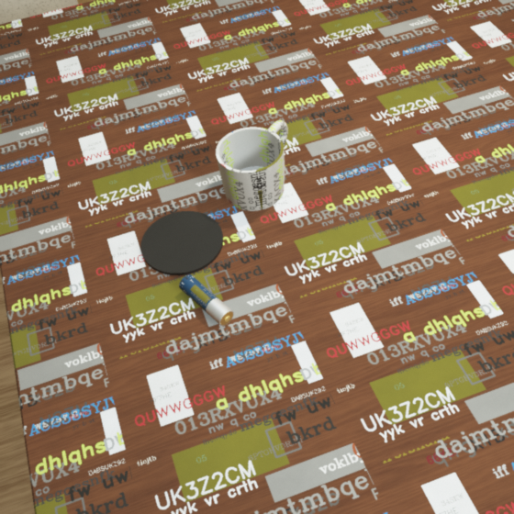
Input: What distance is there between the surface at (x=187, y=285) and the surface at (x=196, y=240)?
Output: 2.9 inches
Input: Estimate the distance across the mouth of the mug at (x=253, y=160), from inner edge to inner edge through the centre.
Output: 2.7 inches
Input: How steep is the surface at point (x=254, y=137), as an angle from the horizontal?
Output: 88°
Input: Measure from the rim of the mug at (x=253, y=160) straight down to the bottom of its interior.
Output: 2.1 inches
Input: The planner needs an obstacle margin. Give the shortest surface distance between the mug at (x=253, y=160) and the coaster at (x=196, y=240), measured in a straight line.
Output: 1.2 inches
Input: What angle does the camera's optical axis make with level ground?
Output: 50°
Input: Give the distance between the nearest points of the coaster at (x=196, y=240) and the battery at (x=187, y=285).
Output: 0.5 inches
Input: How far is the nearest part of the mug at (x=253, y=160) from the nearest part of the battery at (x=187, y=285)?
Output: 4.4 inches
